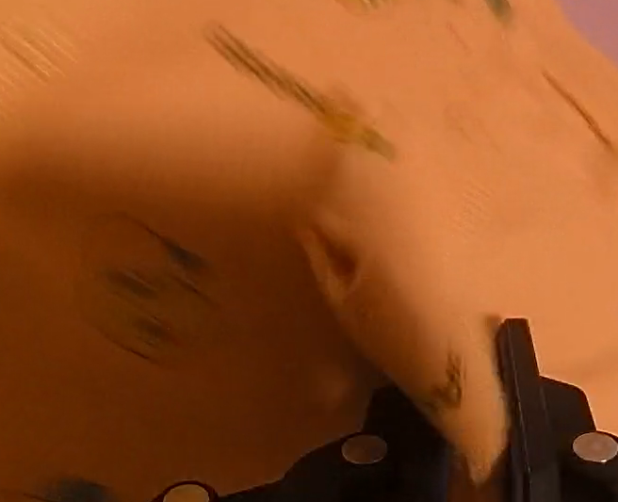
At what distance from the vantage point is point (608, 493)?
0.224ft

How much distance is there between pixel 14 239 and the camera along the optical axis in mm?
104

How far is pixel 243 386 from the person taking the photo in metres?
0.114

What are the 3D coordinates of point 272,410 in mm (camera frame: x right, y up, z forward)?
(-8, -32, 115)

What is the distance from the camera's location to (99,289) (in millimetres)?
109

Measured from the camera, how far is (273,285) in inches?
4.53

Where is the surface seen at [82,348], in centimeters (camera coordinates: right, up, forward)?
(-4.5, -2.0, 10.8)

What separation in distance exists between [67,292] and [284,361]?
45mm

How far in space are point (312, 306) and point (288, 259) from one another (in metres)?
0.010

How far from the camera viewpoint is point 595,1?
0.159m

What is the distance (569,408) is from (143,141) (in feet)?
0.300

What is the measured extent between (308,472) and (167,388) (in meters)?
0.041

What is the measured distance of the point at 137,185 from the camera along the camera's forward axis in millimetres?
110

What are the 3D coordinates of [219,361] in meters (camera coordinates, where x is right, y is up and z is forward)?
(-0.018, -0.022, 0.114)

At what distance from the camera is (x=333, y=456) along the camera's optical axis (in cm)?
8.6

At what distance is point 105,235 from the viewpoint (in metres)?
0.109
